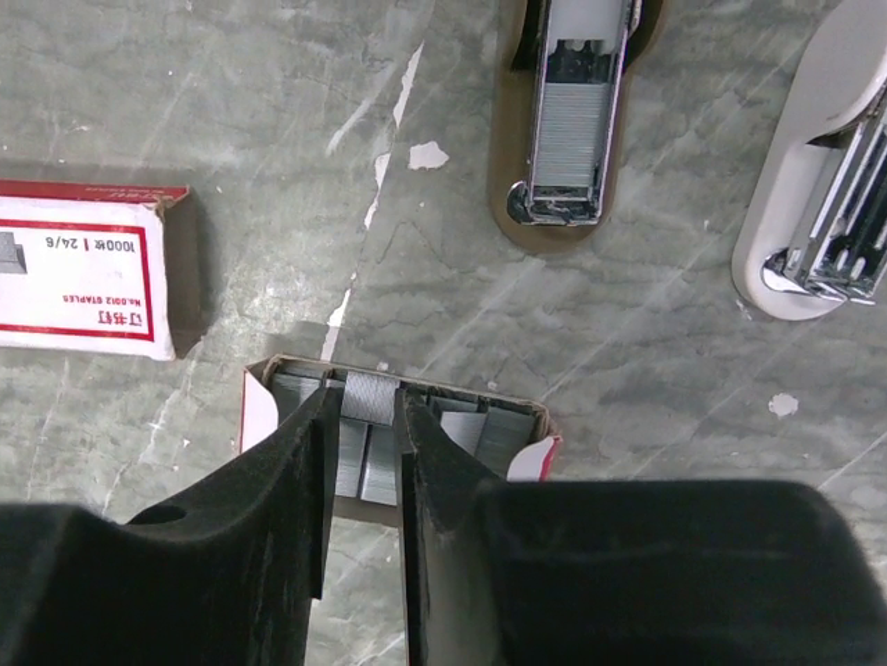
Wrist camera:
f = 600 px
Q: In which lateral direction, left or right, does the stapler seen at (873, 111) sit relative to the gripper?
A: right
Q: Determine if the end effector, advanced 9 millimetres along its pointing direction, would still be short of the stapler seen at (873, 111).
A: yes
